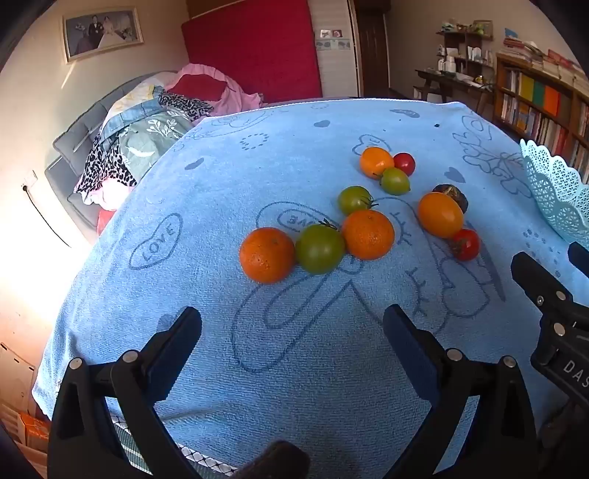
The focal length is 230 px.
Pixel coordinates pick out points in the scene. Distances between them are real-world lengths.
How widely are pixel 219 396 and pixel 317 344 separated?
68 mm

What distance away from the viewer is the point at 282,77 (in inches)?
94.11

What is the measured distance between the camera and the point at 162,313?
0.150m

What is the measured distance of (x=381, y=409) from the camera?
0.092m

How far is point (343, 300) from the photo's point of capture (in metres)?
0.146

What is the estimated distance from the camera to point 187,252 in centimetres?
19.2

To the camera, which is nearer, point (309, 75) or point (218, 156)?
point (218, 156)

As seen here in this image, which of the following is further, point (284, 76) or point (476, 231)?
point (284, 76)

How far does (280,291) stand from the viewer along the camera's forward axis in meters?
0.156

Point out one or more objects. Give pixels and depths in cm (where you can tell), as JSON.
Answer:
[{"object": "blue towel", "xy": [258, 369], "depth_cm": 11.9}, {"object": "pale lattice basket", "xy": [556, 192]}]

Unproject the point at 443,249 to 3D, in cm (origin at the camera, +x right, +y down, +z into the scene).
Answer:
(12.7, 0.5, 16.0)

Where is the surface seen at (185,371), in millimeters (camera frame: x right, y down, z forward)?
(-69, 83, 119)

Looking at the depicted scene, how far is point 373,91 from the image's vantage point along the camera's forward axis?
148.75 inches

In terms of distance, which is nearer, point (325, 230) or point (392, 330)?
point (392, 330)

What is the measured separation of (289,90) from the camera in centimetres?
251.5

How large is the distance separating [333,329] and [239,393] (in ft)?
0.229

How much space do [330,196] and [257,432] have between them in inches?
8.18

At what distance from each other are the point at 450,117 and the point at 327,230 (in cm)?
48.5
